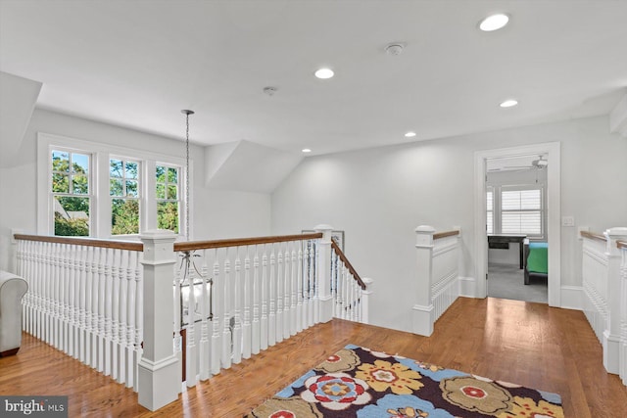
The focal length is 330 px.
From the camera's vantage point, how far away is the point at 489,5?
1.99 meters

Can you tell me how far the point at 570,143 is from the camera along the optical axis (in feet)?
14.1

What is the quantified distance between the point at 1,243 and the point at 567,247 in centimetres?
687

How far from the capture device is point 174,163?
5.50 m

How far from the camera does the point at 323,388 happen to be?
2246 mm

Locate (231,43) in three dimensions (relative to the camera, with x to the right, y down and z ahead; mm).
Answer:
(-615, -1244, 2443)

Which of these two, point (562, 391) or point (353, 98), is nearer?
point (562, 391)

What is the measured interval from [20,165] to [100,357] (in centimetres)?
276

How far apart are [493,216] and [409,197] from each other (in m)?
4.11

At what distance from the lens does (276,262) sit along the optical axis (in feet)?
9.84

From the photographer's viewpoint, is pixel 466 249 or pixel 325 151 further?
pixel 325 151

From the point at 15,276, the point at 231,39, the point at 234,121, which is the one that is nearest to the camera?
the point at 231,39

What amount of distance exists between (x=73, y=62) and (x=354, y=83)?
2452 millimetres

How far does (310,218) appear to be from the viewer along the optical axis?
6.82 meters

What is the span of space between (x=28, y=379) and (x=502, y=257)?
933 centimetres

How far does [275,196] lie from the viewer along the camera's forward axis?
24.1 ft

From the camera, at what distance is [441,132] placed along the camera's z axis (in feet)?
16.3

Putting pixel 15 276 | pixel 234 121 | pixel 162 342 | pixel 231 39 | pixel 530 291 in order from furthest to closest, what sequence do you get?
1. pixel 530 291
2. pixel 234 121
3. pixel 15 276
4. pixel 231 39
5. pixel 162 342

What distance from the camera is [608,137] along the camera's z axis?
408cm

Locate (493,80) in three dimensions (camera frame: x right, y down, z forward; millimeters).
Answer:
(1701, -1214, 3076)

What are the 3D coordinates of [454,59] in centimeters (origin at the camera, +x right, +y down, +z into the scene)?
(115, -123, 267)

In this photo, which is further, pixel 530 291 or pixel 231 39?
pixel 530 291

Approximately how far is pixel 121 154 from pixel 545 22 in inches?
199
